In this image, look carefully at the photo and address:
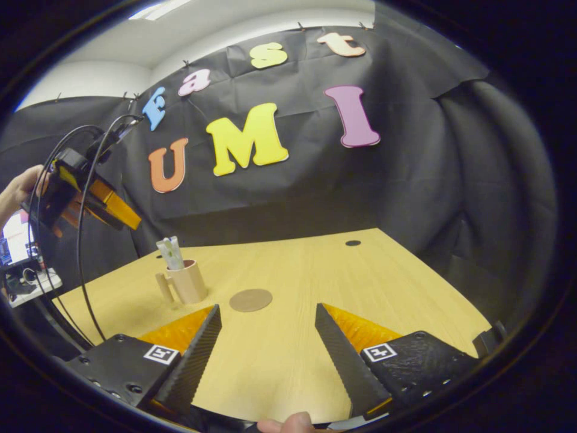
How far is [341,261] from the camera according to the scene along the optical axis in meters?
0.472

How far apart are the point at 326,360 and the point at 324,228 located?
1.950ft

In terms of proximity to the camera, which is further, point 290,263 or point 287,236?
point 287,236

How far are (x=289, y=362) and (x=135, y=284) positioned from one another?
58.3cm

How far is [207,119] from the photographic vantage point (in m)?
0.786

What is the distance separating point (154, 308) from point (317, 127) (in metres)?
0.824

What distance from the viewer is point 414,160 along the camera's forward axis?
59.7cm

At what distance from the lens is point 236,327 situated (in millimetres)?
264

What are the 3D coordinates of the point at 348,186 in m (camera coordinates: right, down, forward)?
(0.226, -0.125, 0.687)

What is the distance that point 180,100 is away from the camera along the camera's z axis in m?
0.829

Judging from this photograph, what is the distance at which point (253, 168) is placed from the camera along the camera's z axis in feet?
2.467

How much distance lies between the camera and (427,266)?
346mm

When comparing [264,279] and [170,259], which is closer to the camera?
[170,259]

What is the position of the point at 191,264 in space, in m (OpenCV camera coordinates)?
(-0.224, 0.127, 0.396)

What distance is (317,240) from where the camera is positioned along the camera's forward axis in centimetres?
68.0

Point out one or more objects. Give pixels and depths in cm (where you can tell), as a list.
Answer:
- cup [187,279]: 33.6 cm
- coaster [250,299]: 35.0 cm
- pale ceiling [219,24]
- lit screen [15,240]
- toothpaste [170,252]: 34.0 cm

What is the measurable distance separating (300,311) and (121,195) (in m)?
1.391

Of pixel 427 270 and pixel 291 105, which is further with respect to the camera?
pixel 291 105
